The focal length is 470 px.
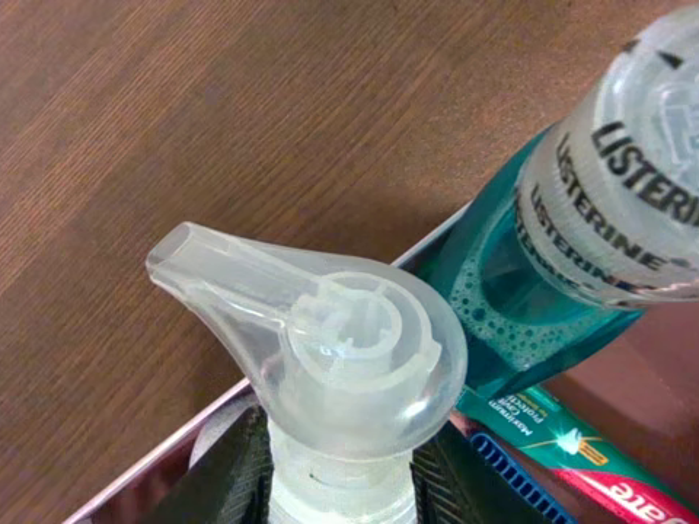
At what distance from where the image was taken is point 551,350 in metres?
0.087

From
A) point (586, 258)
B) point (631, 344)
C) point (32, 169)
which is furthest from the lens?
point (32, 169)

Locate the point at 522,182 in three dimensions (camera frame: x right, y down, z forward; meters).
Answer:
(0.028, -0.013, 0.076)

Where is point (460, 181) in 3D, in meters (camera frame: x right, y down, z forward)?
(0.054, -0.039, 0.228)

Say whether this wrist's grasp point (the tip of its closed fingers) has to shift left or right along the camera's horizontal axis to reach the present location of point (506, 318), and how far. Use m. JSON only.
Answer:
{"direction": "right", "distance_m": 0.030}

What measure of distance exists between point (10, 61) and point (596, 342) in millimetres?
327

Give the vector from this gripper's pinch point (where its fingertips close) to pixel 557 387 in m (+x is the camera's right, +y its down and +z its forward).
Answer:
(0.093, 0.021, 0.112)

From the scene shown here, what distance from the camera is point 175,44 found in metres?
0.257

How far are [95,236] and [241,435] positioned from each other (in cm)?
20.5

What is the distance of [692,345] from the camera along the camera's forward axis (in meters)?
0.166

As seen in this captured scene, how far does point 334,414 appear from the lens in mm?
80

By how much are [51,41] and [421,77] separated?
8.32 inches

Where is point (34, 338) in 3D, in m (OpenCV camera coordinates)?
(-0.162, 0.039, 0.239)

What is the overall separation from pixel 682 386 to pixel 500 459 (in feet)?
0.267

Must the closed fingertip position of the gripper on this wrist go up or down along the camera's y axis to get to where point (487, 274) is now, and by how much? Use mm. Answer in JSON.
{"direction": "up", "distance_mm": 32}

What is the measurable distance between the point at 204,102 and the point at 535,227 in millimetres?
222

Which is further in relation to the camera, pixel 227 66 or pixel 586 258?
pixel 227 66

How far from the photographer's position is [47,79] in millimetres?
263

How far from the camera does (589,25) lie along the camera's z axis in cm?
23.3

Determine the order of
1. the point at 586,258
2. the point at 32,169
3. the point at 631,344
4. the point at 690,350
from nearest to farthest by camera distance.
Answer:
the point at 586,258
the point at 690,350
the point at 631,344
the point at 32,169

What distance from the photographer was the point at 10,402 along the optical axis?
235 millimetres

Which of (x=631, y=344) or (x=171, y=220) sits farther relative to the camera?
(x=171, y=220)

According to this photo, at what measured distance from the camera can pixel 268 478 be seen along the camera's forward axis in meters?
0.093

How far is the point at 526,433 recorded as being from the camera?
0.194 metres

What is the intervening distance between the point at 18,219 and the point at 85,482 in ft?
0.465

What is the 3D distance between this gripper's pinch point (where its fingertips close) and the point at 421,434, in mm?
21

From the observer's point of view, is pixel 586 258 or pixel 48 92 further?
pixel 48 92
